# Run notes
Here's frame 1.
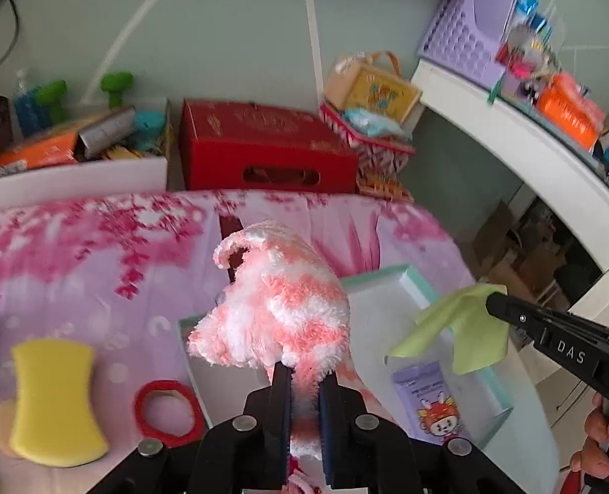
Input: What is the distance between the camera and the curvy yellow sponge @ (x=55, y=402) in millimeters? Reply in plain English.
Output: Relative to the camera, the curvy yellow sponge @ (x=55, y=402) sits at a depth of 134 mm.
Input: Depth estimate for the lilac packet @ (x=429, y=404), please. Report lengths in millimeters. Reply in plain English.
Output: The lilac packet @ (x=429, y=404) lies at roughly 246 mm from the camera.
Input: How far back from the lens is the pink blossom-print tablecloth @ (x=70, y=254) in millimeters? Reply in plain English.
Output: From the look of it, the pink blossom-print tablecloth @ (x=70, y=254) is 263 mm from the camera.
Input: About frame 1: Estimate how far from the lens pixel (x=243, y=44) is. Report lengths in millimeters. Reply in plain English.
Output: The camera is separated from pixel (x=243, y=44) by 563 mm.
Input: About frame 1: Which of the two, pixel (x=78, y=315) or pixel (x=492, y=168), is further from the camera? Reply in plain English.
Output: Of pixel (x=78, y=315) and pixel (x=492, y=168), the one with the larger depth is pixel (x=492, y=168).
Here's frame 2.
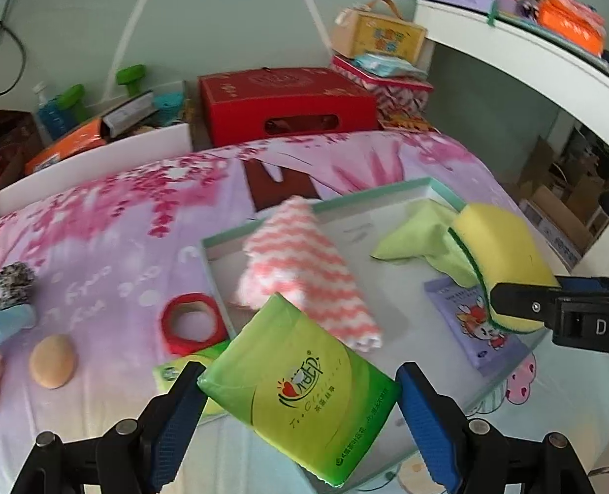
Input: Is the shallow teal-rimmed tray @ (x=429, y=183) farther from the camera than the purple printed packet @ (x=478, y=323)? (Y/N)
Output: Y
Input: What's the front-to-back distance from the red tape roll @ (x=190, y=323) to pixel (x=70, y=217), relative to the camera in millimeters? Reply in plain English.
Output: The extra depth of pixel (x=70, y=217) over the red tape roll @ (x=190, y=323) is 81 mm.
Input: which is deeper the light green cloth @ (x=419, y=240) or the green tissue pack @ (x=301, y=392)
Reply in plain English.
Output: Of the pair the light green cloth @ (x=419, y=240) and the green tissue pack @ (x=301, y=392), the one farther out is the light green cloth.
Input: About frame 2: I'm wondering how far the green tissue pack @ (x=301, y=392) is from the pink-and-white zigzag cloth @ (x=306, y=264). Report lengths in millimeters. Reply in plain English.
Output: The straight-line distance between the pink-and-white zigzag cloth @ (x=306, y=264) and the green tissue pack @ (x=301, y=392) is 133 mm.
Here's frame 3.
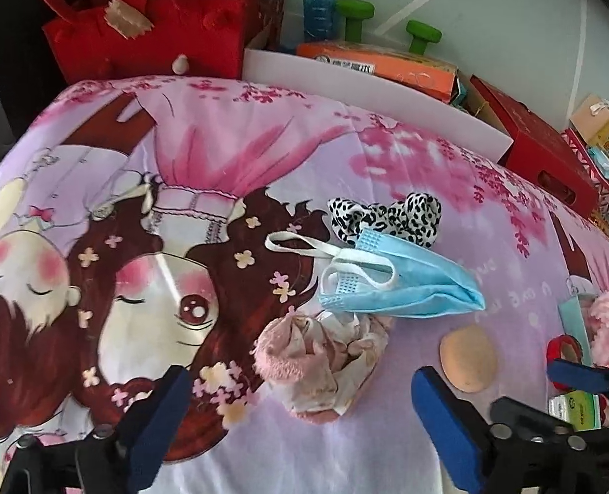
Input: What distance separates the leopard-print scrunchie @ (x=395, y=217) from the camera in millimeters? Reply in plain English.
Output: In this image, the depth of the leopard-print scrunchie @ (x=395, y=217) is roughly 197 mm.
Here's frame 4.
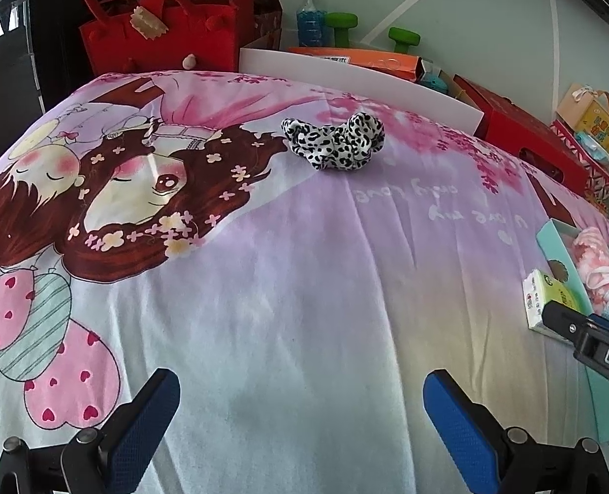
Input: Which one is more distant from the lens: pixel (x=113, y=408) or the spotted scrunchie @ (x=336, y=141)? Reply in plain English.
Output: Checking pixel (x=113, y=408) against the spotted scrunchie @ (x=336, y=141), the farther from the camera turns out to be the spotted scrunchie @ (x=336, y=141).
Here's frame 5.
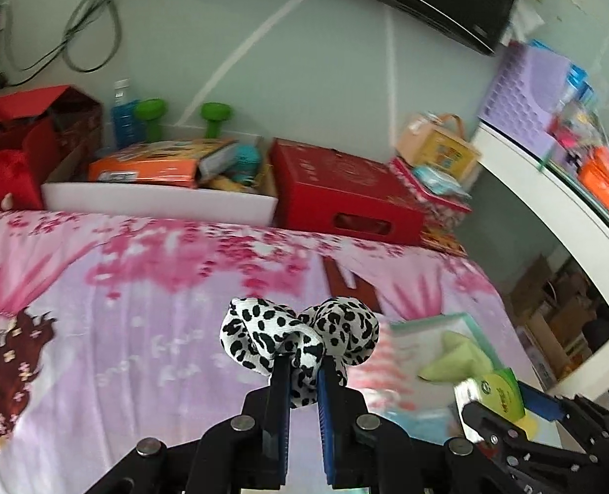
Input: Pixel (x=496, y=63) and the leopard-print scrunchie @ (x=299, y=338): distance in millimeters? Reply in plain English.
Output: A string stretched from pixel (x=496, y=63) to the leopard-print scrunchie @ (x=299, y=338) would measure 1001 mm.
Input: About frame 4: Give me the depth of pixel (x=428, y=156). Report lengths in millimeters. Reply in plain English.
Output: Relative to the camera, pixel (x=428, y=156) sits at a depth of 310 mm.
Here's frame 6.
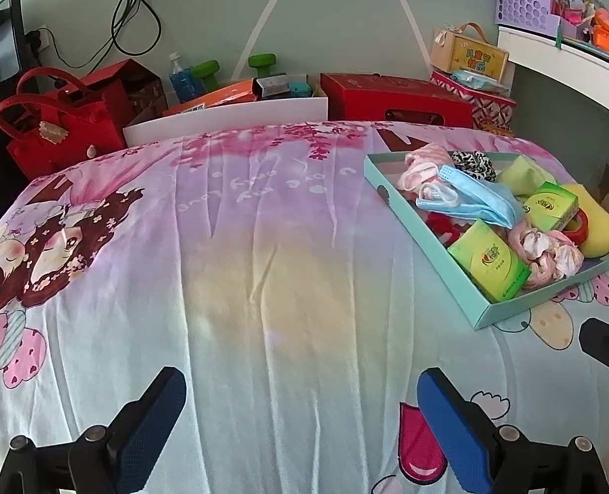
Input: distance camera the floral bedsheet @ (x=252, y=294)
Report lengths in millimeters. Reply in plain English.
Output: In this image, the depth of the floral bedsheet @ (x=252, y=294) is roughly 221 mm.
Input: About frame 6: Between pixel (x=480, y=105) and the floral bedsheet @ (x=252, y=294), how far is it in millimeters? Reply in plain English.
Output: The direct distance between the floral bedsheet @ (x=252, y=294) and pixel (x=480, y=105) works out to 788 mm.
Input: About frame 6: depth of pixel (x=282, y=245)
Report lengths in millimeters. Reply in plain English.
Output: Pixel (x=282, y=245) is at a depth of 261 mm.
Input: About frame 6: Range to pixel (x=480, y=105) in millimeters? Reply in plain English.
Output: The depth of pixel (x=480, y=105) is 648 mm.
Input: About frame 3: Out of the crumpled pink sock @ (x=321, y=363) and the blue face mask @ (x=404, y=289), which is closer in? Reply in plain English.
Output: Of the crumpled pink sock @ (x=321, y=363) and the blue face mask @ (x=404, y=289), the camera is closer to the crumpled pink sock.
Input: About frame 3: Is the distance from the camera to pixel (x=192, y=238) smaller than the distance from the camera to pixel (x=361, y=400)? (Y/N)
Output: N
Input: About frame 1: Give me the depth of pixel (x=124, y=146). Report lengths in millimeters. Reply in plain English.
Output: Along the camera's viewing axis, pixel (x=124, y=146) is 450 mm out.
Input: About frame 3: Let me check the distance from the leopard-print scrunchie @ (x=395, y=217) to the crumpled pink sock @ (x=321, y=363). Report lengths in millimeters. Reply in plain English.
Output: A straight line from the leopard-print scrunchie @ (x=395, y=217) to the crumpled pink sock @ (x=321, y=363) would be 120 mm long.
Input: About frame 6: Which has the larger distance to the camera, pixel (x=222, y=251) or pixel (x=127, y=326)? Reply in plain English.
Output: Looking at pixel (x=222, y=251) and pixel (x=127, y=326), the one further back is pixel (x=222, y=251).
